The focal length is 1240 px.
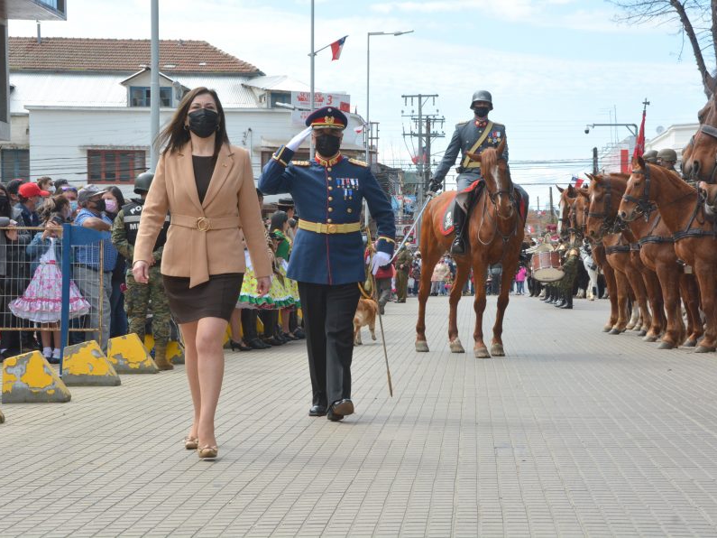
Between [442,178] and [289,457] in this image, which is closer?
[289,457]

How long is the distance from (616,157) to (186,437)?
64802mm

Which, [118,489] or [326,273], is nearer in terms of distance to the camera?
[118,489]

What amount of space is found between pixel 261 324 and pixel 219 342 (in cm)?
1114

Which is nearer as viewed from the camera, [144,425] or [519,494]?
[519,494]

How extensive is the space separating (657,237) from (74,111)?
59.8 meters

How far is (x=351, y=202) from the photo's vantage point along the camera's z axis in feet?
32.0

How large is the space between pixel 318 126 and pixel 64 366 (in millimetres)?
4129

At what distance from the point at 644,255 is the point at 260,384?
7.42m

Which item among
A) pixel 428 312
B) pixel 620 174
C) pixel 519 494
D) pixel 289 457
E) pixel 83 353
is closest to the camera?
pixel 519 494

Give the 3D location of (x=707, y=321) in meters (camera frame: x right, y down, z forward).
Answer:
(4.58, 0.69, 16.22)

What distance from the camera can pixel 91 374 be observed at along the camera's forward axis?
39.7 feet

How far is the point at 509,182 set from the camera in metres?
15.6

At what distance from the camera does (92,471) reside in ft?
23.7

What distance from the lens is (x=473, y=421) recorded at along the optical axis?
9.36 meters

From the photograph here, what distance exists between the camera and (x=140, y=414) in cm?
983

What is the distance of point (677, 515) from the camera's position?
593 centimetres

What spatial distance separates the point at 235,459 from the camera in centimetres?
768

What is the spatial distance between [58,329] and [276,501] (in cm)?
798

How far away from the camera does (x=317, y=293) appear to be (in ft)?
32.0

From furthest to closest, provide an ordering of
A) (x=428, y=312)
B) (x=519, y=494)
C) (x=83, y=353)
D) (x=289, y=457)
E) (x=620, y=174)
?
1. (x=428, y=312)
2. (x=620, y=174)
3. (x=83, y=353)
4. (x=289, y=457)
5. (x=519, y=494)

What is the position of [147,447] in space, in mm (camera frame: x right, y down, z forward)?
(-1381, 1165, 8117)

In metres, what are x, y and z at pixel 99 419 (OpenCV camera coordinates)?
(-1.99, 1.16, 9.55)
